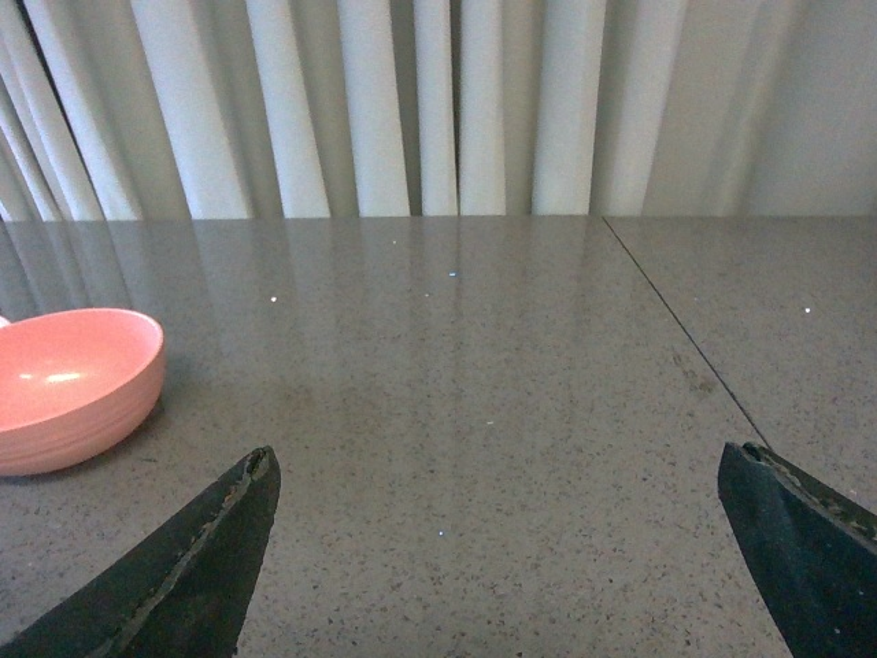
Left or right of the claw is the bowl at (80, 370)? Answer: Left.
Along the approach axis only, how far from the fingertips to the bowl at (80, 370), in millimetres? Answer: 241 mm.
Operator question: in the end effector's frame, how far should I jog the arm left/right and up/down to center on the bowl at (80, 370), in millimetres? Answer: Left 262 mm and down 143 mm.
